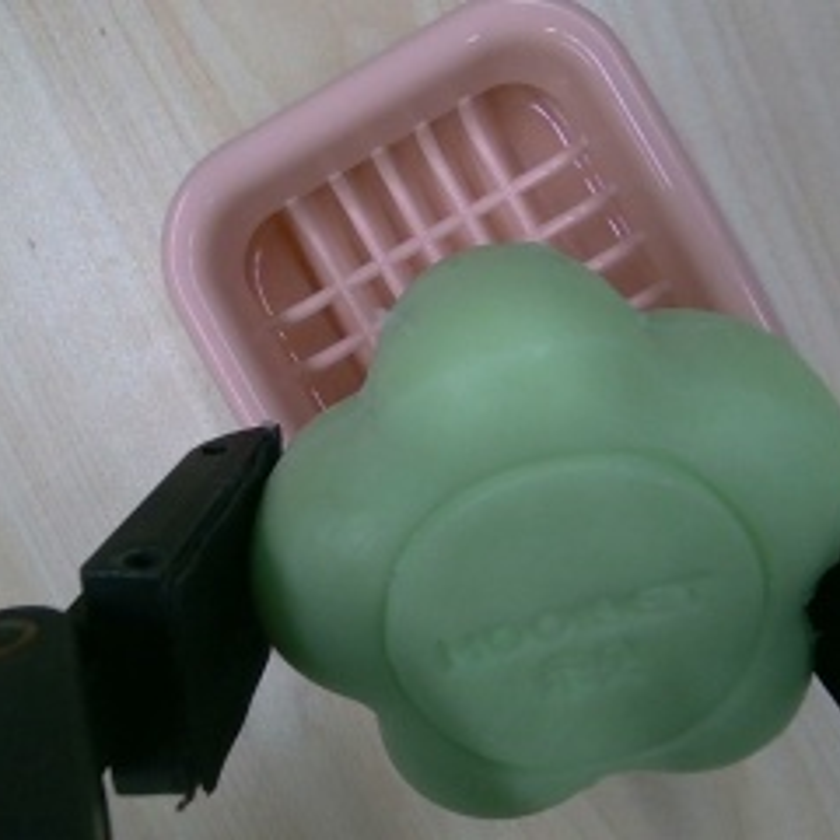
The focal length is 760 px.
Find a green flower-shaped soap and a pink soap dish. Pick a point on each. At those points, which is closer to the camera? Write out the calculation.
Green flower-shaped soap: pixel (558, 547), depth ≈ 6.8 cm
Pink soap dish: pixel (446, 194), depth ≈ 13.9 cm
Depths: 6.8 < 13.9
Answer: green flower-shaped soap
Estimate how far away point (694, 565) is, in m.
0.069
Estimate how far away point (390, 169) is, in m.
0.136
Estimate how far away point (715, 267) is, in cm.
12.6
